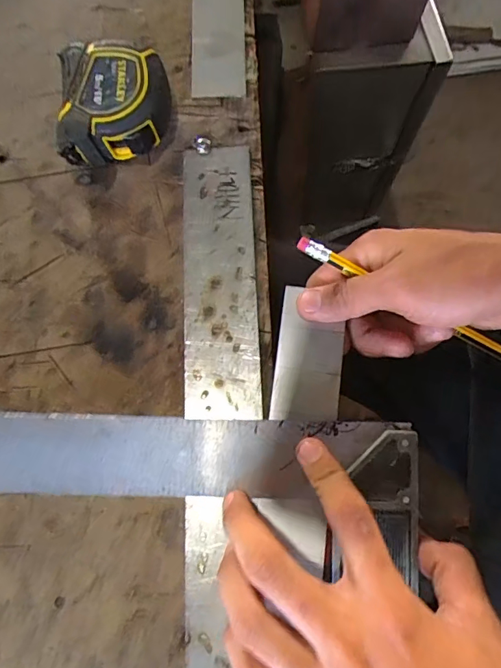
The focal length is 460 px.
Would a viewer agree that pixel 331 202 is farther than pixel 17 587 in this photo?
Yes

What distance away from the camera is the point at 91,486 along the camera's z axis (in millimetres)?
257

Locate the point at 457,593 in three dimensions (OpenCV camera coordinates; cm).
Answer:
(9.7, 12.1, 21.6)

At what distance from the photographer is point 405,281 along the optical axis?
0.234m

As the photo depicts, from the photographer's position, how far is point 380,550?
0.203 meters

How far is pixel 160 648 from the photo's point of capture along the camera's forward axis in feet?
0.787

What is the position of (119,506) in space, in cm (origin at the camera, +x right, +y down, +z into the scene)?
(-7.3, 9.6, 25.9)

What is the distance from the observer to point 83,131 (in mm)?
282

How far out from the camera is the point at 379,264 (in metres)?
0.258

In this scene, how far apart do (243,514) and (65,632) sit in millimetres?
116

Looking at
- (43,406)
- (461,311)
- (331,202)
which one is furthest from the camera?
(331,202)

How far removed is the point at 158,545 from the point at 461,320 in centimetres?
20.1

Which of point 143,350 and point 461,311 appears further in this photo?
point 143,350

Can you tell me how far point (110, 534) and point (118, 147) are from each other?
23.7 cm

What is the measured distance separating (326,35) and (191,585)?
1.650 feet

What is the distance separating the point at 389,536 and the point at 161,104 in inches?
11.26

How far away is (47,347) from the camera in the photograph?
0.283 meters

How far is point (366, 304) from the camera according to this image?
25.2 cm

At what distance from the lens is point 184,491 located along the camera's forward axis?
256 millimetres

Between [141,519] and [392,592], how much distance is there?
13.6 cm

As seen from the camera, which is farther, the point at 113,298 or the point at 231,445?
the point at 113,298

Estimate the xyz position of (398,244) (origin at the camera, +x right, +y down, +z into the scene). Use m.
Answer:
(0.079, -0.048, 0.249)

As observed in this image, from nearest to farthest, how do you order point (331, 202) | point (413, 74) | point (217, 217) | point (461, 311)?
point (461, 311)
point (217, 217)
point (413, 74)
point (331, 202)
